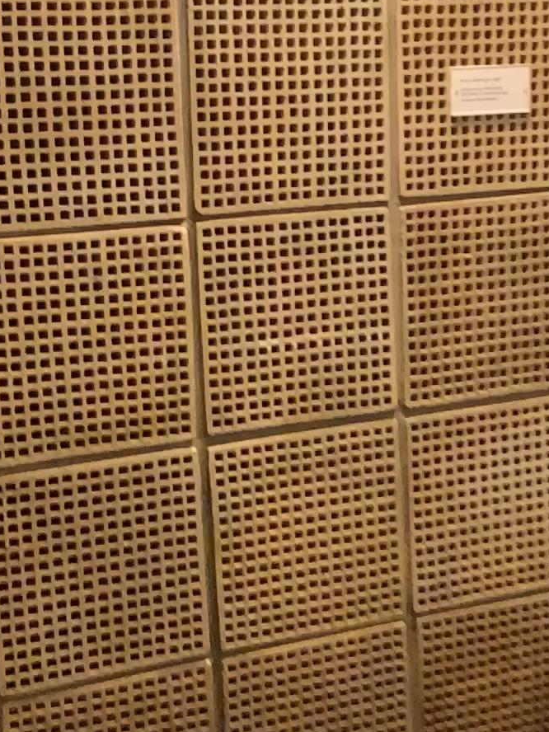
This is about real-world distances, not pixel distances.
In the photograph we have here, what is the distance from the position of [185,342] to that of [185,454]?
13cm

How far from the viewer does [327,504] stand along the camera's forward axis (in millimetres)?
1566

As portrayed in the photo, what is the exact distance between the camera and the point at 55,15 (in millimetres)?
1349

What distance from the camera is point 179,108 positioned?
55.8 inches

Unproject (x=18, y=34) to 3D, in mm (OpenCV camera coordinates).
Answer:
(-265, -344, 1337)

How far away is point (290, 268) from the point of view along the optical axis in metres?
1.50

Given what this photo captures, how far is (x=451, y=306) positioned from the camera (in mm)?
1589

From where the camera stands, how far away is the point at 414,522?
5.31 feet

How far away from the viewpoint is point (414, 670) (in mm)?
1651

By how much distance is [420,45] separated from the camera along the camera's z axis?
1.52 meters

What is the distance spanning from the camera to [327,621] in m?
1.59

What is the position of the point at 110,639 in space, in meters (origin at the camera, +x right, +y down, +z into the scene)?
(-0.18, 0.31, 1.49)

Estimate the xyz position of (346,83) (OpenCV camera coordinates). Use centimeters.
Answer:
(8, -32, 149)
